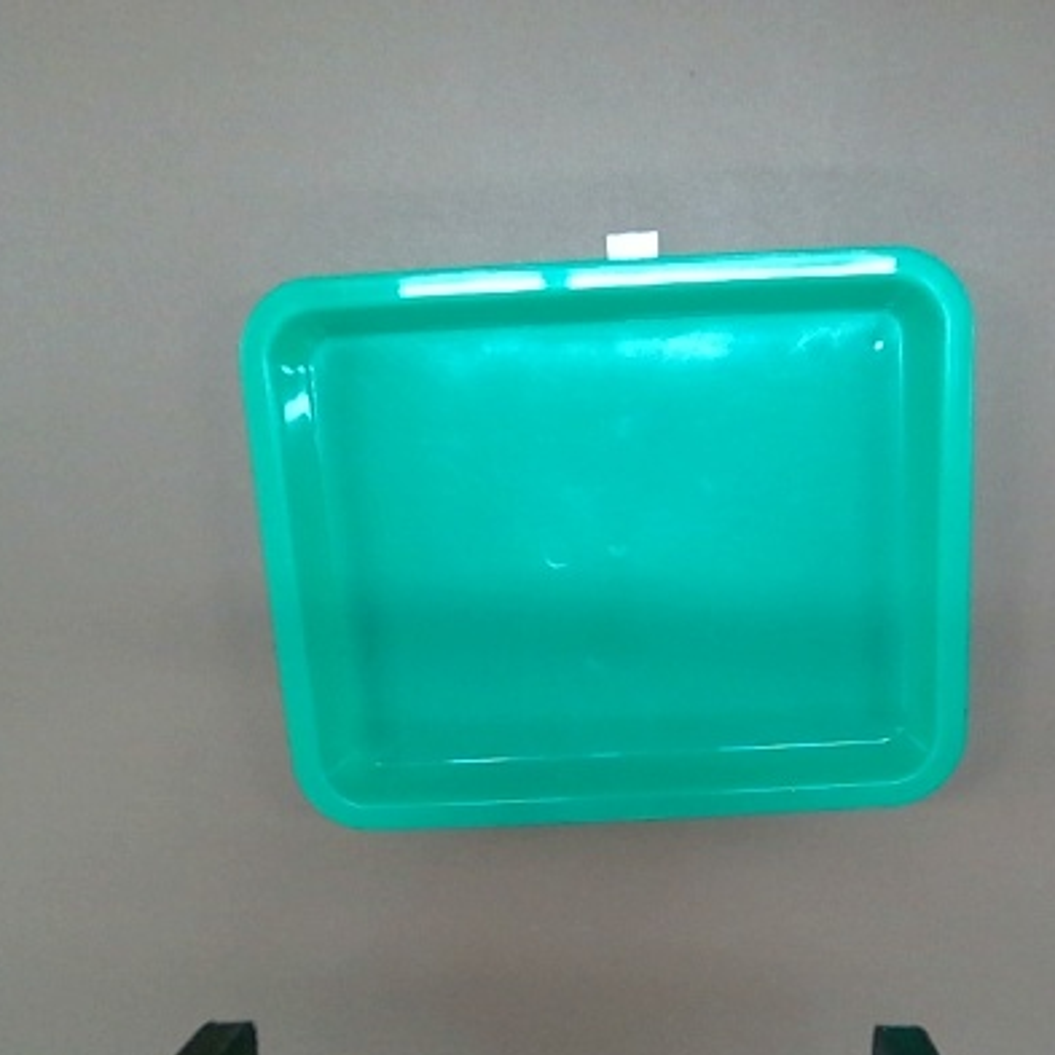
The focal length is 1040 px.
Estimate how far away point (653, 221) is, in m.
0.48
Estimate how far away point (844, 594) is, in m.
0.52
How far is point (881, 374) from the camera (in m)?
0.50
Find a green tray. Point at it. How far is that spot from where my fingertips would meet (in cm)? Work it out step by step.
Where the fingertips would meet: pixel (568, 1049), depth: about 16.4 cm
Green tray: pixel (616, 530), depth: about 51.3 cm
Ahead = object depth - fingertip depth = 51.3 - 16.4 = 34.9 cm
Right of the fingertips: about 0.2 cm
Down from the fingertips: about -12.4 cm
Straight-line distance = sqrt(ahead^2 + right^2 + down^2) = sqrt(34.9^2 + 0.2^2 + (-12.4)^2) = 37.0 cm
